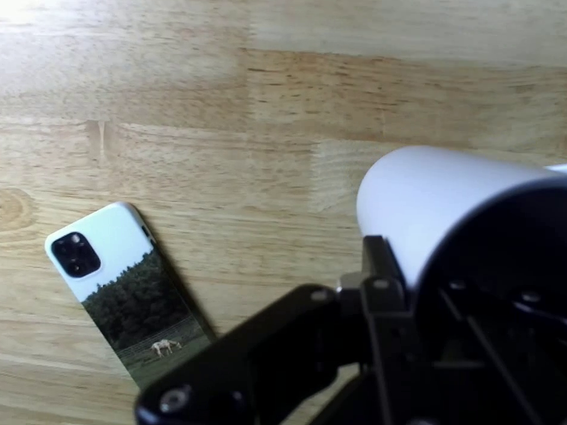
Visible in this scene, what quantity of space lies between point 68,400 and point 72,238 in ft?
0.496

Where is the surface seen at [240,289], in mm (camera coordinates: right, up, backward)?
(-31, -56, -323)

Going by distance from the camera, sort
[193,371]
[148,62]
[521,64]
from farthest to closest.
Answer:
[148,62] → [521,64] → [193,371]

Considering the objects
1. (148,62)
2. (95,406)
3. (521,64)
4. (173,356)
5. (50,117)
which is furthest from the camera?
(95,406)

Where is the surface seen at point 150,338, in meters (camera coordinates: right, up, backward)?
(-0.098, -0.093, -0.335)

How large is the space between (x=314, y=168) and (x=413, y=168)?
101mm

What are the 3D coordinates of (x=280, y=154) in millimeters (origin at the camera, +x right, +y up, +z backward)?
(-2, 38, -289)

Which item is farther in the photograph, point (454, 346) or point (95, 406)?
point (95, 406)

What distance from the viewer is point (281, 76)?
0.275 m

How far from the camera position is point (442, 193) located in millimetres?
150

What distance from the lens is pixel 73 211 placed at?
325 mm

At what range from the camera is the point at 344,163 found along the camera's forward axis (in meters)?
0.285

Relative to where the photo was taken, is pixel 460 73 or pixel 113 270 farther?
pixel 113 270

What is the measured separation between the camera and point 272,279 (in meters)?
0.317

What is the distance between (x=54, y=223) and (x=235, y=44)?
0.183 meters

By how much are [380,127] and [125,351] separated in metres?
0.248

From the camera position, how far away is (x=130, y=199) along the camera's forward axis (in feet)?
1.034

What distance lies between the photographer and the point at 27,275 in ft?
1.137

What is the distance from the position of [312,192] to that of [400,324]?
19.8 cm

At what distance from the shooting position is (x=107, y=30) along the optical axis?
28.4 centimetres

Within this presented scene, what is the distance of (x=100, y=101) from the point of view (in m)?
0.298

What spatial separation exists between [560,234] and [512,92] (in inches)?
4.56

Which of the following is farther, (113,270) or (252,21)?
(113,270)
